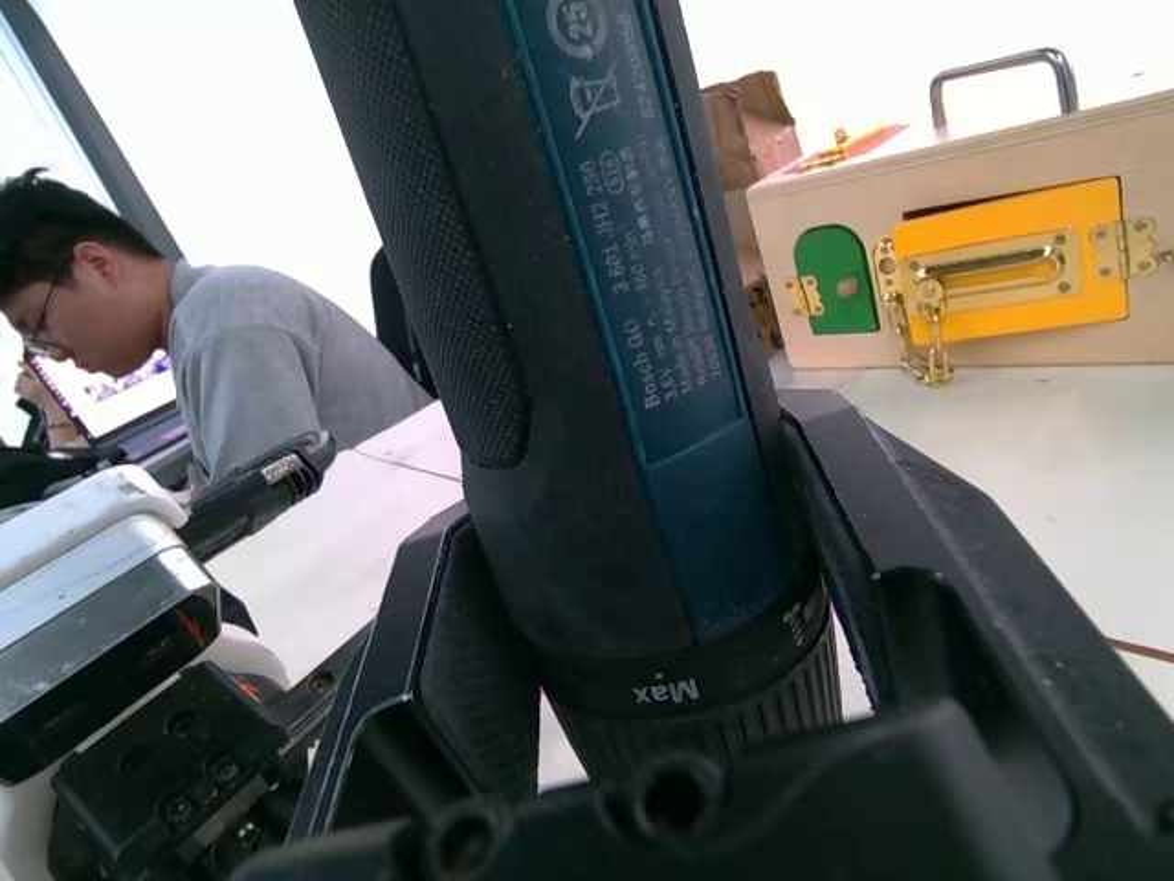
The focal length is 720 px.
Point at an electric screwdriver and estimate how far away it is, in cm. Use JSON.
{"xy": [527, 138], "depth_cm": 5.9}
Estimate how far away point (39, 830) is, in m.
0.114
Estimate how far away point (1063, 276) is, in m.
0.350
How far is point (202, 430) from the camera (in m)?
0.915
